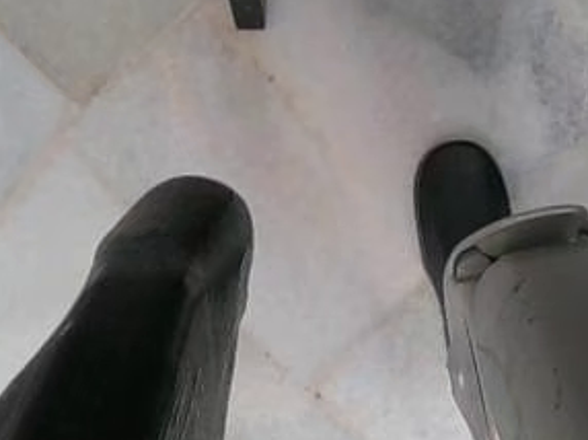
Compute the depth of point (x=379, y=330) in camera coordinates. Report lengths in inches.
24.5
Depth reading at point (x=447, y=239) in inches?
22.7
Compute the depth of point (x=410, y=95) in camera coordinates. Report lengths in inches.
23.7
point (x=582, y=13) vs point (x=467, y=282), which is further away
point (x=582, y=13)
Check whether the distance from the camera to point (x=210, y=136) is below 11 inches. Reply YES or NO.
NO
